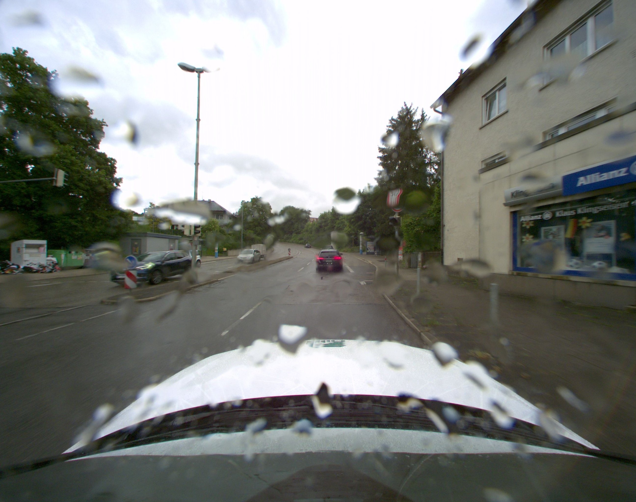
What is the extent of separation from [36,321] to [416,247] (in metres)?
16.7

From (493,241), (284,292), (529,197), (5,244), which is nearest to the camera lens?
(529,197)

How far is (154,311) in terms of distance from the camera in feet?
25.9

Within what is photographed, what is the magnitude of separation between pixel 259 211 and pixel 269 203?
4394 millimetres

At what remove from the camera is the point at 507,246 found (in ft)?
22.5

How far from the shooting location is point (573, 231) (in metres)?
5.54

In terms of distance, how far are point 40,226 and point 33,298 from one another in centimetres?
2048

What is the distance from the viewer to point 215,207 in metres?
56.1

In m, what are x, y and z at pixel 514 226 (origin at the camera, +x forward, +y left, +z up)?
(6.77, -5.48, 0.65)

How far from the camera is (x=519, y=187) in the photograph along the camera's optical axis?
20.9ft

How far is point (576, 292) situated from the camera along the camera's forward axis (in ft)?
17.1

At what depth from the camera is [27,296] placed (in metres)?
8.70

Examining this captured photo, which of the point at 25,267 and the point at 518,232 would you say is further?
the point at 25,267

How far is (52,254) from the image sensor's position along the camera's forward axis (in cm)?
1789

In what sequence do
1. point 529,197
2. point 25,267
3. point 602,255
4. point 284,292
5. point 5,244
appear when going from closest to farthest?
point 602,255 < point 529,197 < point 284,292 < point 25,267 < point 5,244

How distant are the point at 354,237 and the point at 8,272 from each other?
158ft

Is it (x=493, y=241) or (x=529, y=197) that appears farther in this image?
(x=493, y=241)

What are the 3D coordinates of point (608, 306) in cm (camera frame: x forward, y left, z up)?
(465, -560, -111)

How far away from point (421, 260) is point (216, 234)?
38478 mm

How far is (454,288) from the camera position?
27.6 feet

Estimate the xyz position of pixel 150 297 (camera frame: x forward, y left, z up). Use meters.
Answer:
(7.92, 5.72, -1.57)

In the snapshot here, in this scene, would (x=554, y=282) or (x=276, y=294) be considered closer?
(x=554, y=282)

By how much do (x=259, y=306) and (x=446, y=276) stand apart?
9.43 m
